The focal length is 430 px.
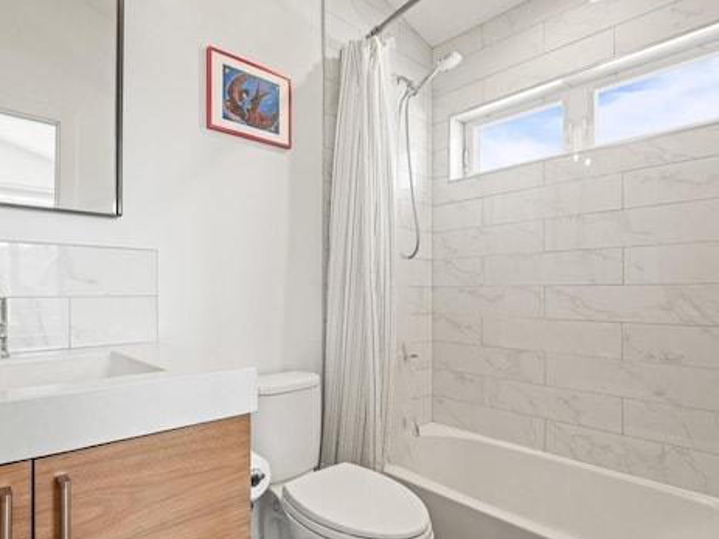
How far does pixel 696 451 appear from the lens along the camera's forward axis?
1.71 meters

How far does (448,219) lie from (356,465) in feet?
4.67

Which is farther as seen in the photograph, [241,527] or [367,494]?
[367,494]

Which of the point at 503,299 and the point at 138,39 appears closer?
the point at 138,39

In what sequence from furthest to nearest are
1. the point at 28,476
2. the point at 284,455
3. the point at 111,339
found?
the point at 284,455 → the point at 111,339 → the point at 28,476

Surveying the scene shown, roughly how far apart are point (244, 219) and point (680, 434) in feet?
6.16

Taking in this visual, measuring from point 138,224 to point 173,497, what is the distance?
0.93m

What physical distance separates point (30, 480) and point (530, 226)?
212 centimetres

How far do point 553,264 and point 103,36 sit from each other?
1.99m

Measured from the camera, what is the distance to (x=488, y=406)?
2.26 meters

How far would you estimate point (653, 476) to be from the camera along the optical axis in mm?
1788

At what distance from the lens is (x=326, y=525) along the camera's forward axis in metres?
1.20

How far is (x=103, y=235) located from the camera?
130cm

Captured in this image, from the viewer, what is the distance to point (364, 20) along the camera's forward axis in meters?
2.23

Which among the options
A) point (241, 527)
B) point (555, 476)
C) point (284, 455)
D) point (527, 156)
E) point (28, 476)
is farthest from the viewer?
point (527, 156)

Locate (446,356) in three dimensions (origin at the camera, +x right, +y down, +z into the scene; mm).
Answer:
(476, 493, 2450)

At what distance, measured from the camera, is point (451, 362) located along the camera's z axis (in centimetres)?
243

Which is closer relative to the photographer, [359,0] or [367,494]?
[367,494]

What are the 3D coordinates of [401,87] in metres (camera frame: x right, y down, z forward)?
(0.21, -0.96, 2.38)

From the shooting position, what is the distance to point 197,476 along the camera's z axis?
817 millimetres

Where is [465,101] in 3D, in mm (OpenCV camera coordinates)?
(560, -905, 2472)

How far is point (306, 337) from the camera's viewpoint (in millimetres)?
1895

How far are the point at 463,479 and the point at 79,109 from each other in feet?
7.44
